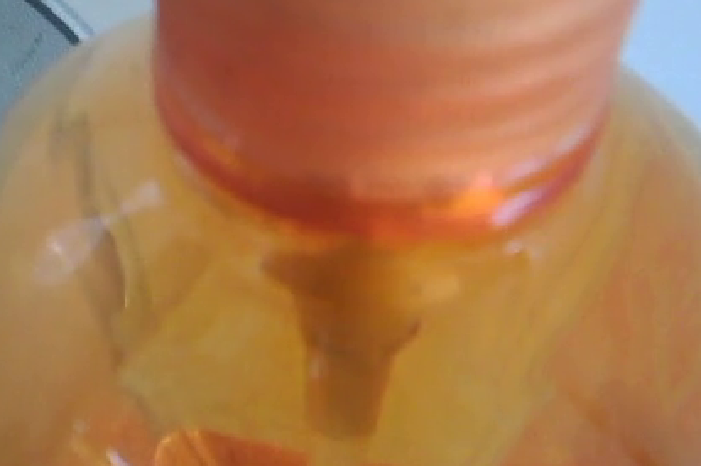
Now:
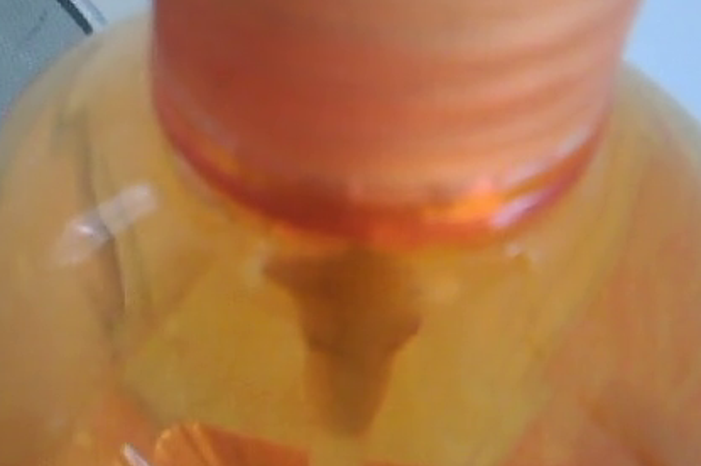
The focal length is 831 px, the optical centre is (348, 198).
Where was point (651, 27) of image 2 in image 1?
[646, 21]
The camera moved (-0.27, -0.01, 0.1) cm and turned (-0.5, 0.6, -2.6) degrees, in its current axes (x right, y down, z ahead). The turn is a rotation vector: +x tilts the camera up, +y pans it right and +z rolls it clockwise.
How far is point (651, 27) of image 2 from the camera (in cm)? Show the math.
In image 1: (646, 21)
Lens distortion: small
Corrected for the turn = (646, 21) rotated by (0.5, -0.6, 2.6) degrees = (645, 28)
Parallax in x = 645 - 651 = -6 px, too small to triangulate
Depth by eye: about 37.9 cm
